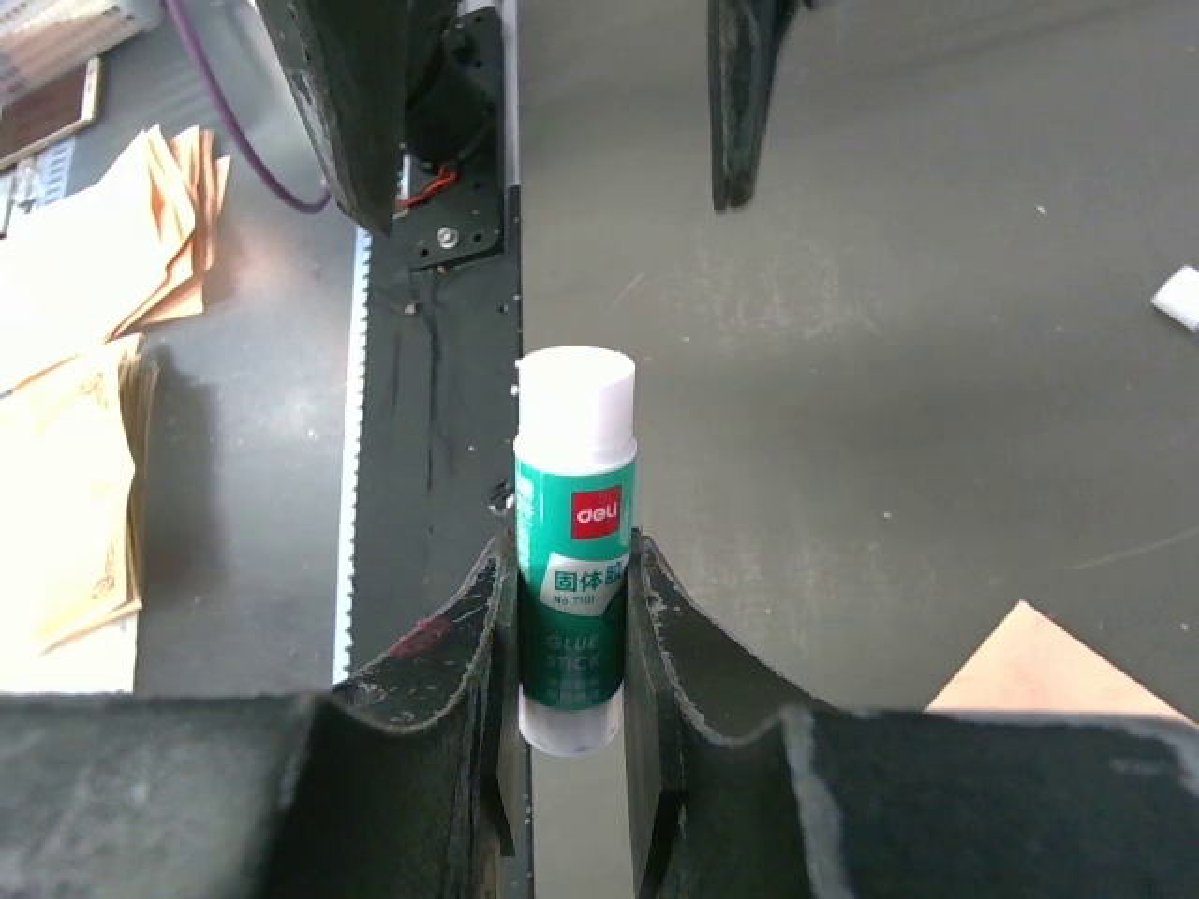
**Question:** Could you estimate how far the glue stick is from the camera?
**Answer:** The distance from the camera to the glue stick is 10.8 cm.

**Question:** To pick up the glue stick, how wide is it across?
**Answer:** The glue stick measures 1.8 cm across.

